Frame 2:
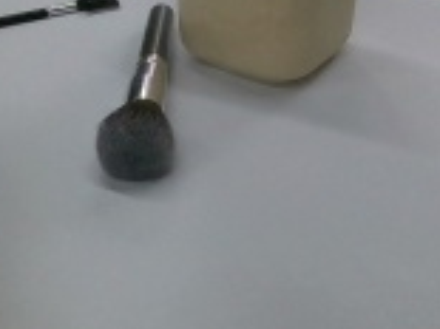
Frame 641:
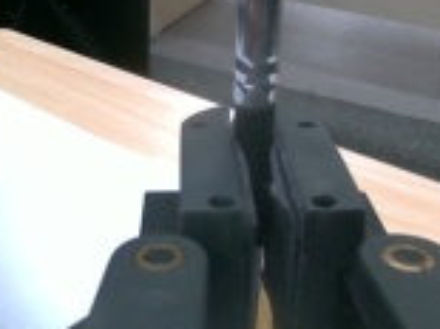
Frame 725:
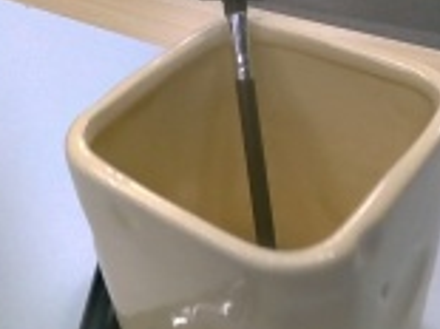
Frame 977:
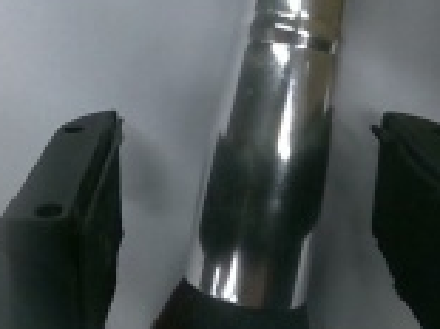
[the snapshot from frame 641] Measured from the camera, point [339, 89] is 174.7 cm away.
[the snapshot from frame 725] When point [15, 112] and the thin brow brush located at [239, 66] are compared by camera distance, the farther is point [15, 112].
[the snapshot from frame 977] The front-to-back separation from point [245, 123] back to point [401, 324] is 2.2 cm.
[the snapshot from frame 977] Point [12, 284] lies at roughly 6.4 cm from the camera.
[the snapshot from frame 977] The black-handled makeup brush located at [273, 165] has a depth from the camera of 9.5 cm.
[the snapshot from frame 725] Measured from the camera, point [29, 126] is 34.1 cm away.
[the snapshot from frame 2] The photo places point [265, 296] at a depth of 21.5 cm.
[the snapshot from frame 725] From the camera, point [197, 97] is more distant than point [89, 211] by 3.5 cm.
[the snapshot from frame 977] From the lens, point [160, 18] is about 10.9 cm away.
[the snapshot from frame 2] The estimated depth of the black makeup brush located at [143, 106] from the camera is 26.6 cm.
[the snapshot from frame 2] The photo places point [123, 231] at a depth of 24.0 cm.
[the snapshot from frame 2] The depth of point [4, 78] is 33.6 cm.
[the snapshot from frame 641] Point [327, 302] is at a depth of 8.0 cm.
